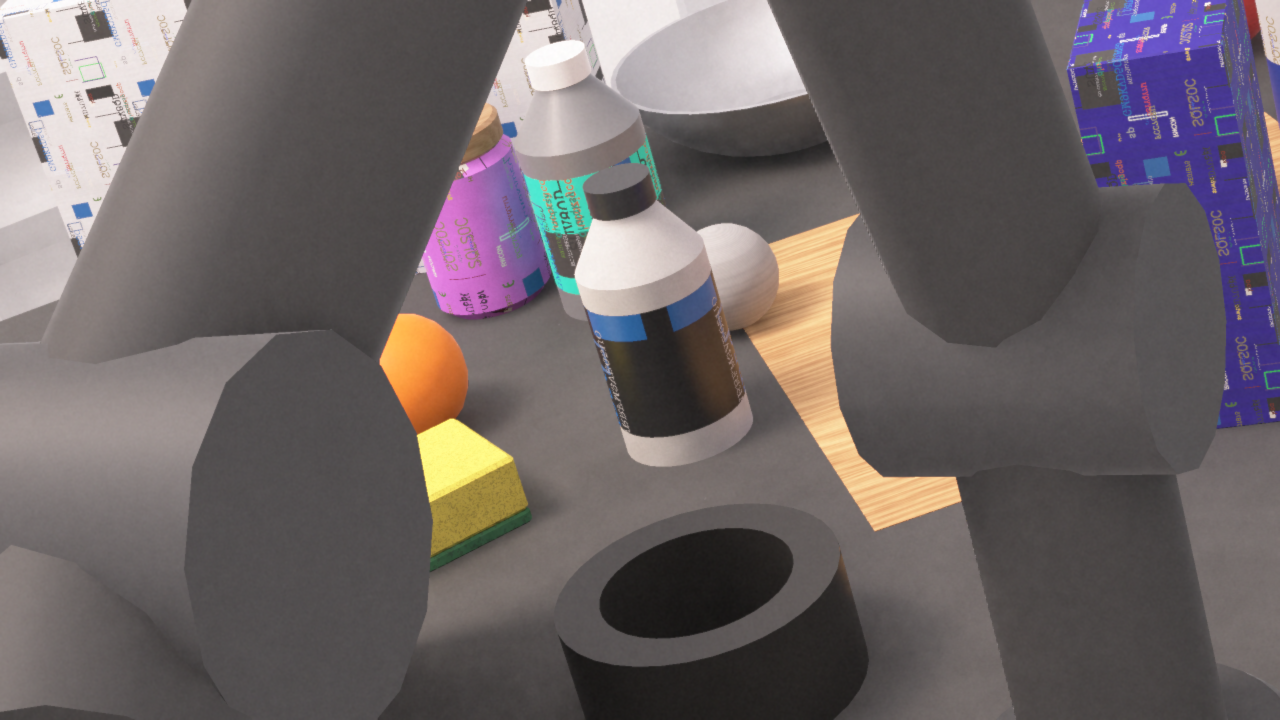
Question: Is the camera more than 3 m away from the bottle @ x=658, y=324? (yes/no)
Answer: No.

Question: How much extra distance from the camera does the spot at pixel x=871, y=529 have compared with the spot at pixel x=295, y=408 (metres)? A rough figure will do.
Answer: The gap is 0.6 m.

Question: Looking at this photo, what's the depth of the jar @ x=486, y=232 (metres)? A rough figure will do.
Answer: It's about 1.5 m away.

Question: What's the depth to the spot at pixel x=781, y=499 (metres)? A rough figure will do.
Answer: Maybe 1.3 m.

Question: Which would the camera see as farther away: the spot at pixel x=832, y=119 or the spot at pixel x=495, y=342?
Answer: The spot at pixel x=495, y=342, by depth.

Question: How much distance separates the camera from the spot at pixel x=666, y=462 (metres)? A rough figure will do.
Answer: Approximately 1.3 m.

